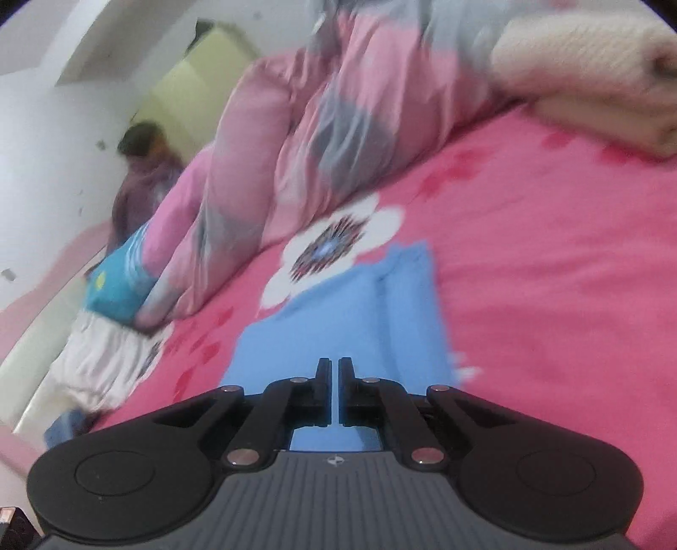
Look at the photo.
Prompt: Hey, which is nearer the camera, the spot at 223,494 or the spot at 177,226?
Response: The spot at 223,494 is nearer the lens.

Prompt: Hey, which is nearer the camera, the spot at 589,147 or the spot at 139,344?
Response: The spot at 589,147 is nearer the lens.

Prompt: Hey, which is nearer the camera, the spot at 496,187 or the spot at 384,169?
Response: The spot at 496,187 is nearer the lens.

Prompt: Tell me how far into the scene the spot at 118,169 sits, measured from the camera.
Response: 167.9 centimeters.

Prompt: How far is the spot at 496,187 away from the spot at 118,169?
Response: I'd say 228.1 centimeters.

